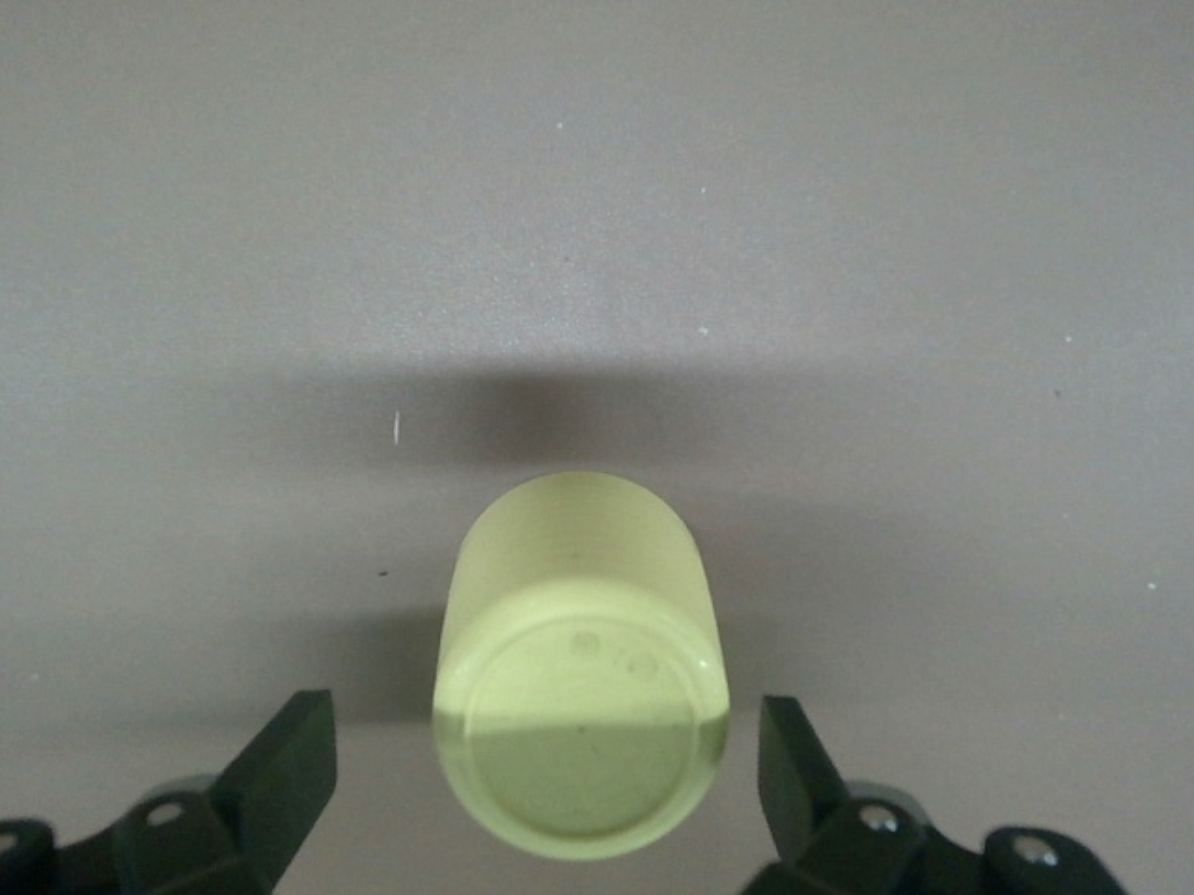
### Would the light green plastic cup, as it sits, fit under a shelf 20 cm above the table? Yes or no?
Yes

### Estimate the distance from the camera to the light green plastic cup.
About 13.2 cm from the camera.

